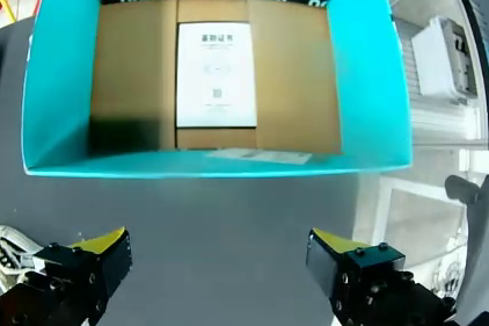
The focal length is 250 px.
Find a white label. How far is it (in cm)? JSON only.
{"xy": [216, 87], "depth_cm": 34.8}
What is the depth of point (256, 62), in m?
0.347
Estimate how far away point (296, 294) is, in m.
0.356
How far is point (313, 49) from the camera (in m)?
0.346
